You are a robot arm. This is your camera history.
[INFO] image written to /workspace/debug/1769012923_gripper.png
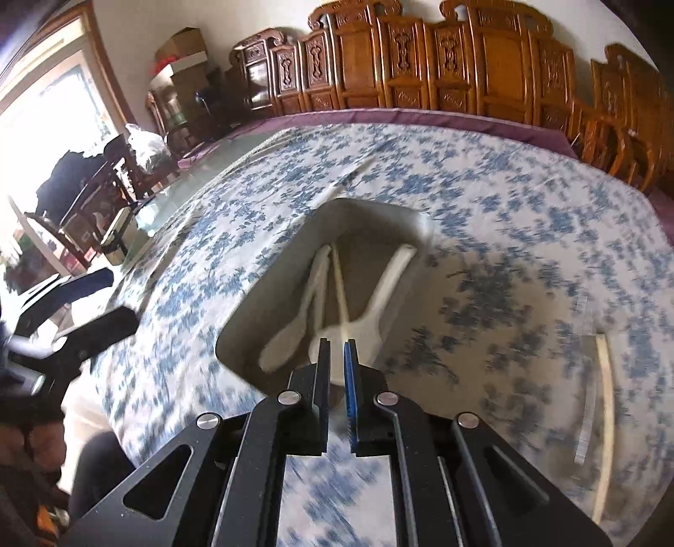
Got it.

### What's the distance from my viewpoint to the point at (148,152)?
The camera is 1283 millimeters from the point at (148,152).

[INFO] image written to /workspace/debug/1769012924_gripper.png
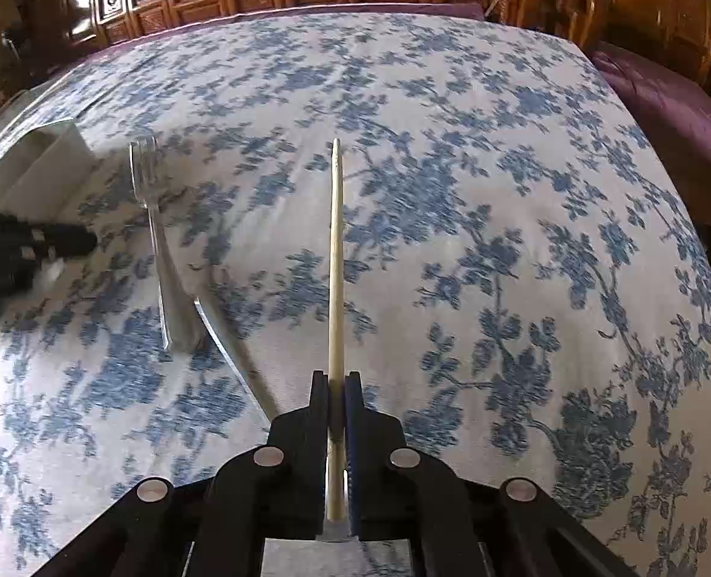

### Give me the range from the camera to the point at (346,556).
Estimated at 116 millimeters.

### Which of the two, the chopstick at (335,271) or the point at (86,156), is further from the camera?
The point at (86,156) is further.

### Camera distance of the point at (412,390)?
Maybe 154 millimeters.

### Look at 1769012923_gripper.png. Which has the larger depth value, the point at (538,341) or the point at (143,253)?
The point at (143,253) is further away.

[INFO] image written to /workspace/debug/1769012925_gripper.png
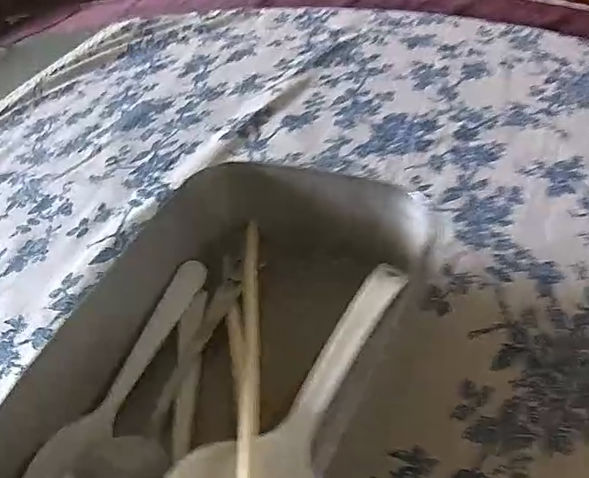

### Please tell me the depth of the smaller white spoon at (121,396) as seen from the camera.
The depth is 224 millimeters.

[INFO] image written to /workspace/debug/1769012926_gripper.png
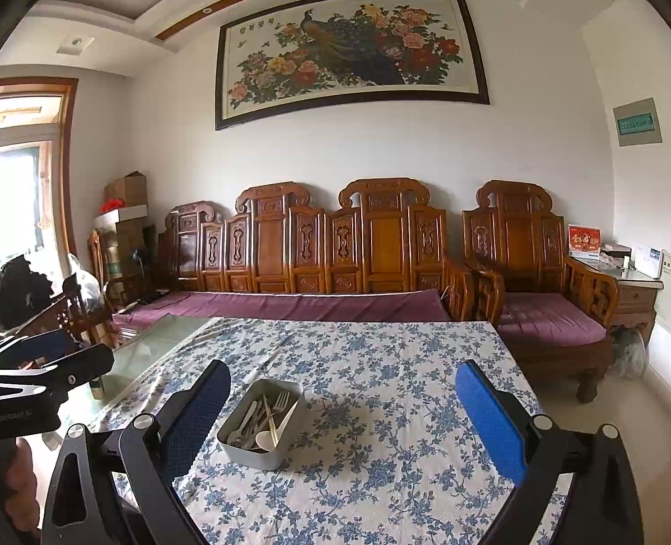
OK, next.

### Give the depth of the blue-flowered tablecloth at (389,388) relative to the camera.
It's roughly 601 millimeters from the lens.

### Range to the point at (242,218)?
It's about 1739 millimeters away.

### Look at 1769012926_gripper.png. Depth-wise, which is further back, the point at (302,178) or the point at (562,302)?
The more distant is the point at (302,178).

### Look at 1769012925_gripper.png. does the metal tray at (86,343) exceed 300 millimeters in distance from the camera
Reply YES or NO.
NO

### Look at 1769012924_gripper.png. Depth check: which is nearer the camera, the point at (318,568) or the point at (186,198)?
The point at (318,568) is closer.

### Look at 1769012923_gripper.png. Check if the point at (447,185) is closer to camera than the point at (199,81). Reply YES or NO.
YES

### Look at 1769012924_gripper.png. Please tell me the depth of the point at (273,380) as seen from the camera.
It's about 160 millimeters away.

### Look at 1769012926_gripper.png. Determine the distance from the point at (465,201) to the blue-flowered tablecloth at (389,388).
About 1268 millimeters.

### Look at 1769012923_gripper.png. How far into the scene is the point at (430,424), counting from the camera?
70 millimeters.

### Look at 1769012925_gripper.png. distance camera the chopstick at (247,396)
Estimated at 206 millimeters.

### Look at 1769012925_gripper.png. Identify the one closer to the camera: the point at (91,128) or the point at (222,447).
That would be the point at (222,447).

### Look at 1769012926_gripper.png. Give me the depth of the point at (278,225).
1679 millimeters or so.

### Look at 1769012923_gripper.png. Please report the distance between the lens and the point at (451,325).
That's 213 millimeters.

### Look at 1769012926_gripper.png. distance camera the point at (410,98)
Close to 1368 millimeters.

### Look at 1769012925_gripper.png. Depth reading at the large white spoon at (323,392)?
It's roughly 201 millimeters from the lens.

